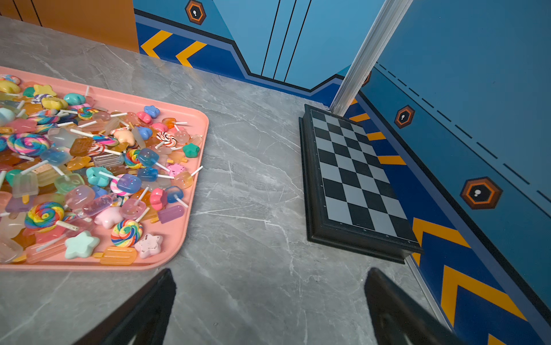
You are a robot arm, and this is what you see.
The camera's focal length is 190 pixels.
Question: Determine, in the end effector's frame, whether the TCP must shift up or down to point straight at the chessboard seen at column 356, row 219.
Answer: down

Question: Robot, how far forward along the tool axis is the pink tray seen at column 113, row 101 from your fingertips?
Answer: about 10.9 in

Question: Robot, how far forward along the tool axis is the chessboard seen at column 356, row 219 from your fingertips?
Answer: about 5.9 in

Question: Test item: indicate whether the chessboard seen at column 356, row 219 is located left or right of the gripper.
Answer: right

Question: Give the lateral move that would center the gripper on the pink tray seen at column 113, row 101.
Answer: left: 10.6 in

